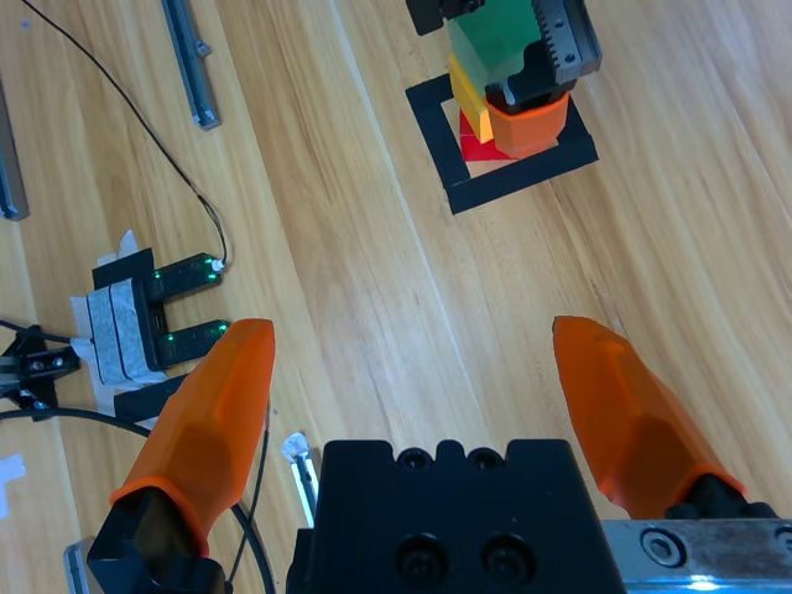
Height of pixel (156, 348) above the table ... 1.5 cm
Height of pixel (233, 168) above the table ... 0.0 cm
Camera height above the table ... 32.6 cm
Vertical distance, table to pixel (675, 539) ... 24.3 cm
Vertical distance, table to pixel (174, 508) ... 24.6 cm
